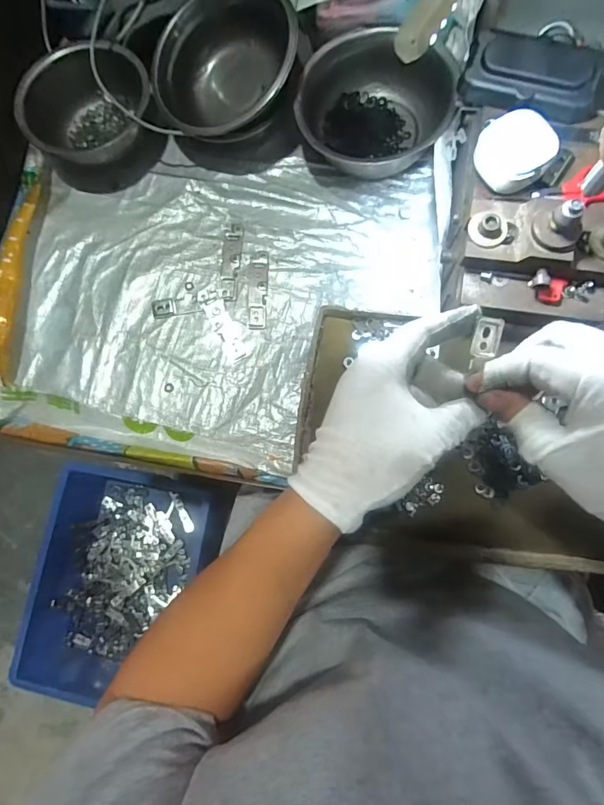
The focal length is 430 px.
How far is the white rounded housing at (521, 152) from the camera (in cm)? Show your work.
Endpoints: (482, 182), (545, 119)
True size ≈ 7.2 cm
Size in pixels = √((545 − 482)² + (182 − 119)²) = 89 px
Distance = focal length × true size / size in pixels = 430 × 7.2 / 89 = 34.8 cm
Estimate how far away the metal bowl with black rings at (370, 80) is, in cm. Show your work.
Endpoints: (293, 103), (455, 103)
True size ≈ 17.5 cm
Size in pixels = 455 − 293 = 162 px
Distance = focal length × true size / size in pixels = 430 × 17.5 / 162 = 46.5 cm
